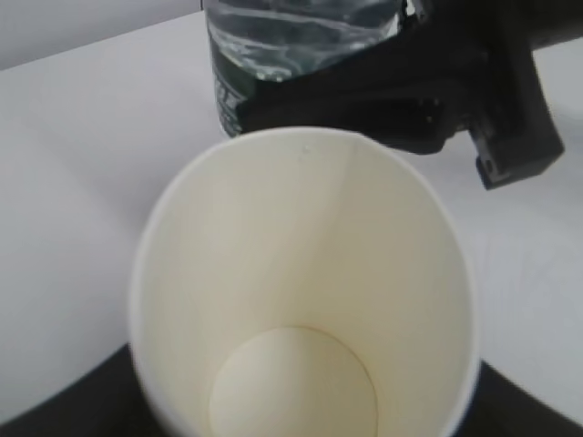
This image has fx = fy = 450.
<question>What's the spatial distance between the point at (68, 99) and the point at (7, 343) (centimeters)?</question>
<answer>21 centimeters</answer>
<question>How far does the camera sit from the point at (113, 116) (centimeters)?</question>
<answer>34 centimeters</answer>
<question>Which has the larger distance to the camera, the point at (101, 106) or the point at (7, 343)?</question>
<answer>the point at (101, 106)</answer>
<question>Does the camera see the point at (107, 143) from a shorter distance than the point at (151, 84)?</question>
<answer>yes</answer>
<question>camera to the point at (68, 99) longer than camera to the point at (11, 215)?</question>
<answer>yes</answer>
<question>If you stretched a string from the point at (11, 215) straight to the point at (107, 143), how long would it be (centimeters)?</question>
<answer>8 centimeters</answer>
